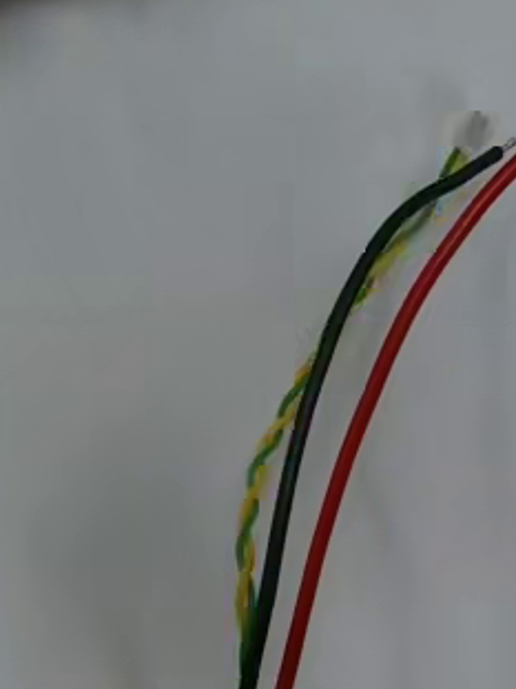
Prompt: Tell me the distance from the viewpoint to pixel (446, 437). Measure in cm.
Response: About 12.6cm

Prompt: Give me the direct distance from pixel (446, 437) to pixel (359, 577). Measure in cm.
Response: About 2.4cm

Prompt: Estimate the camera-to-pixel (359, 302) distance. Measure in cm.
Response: About 12.5cm

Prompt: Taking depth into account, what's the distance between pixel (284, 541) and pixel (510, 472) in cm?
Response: About 3.4cm

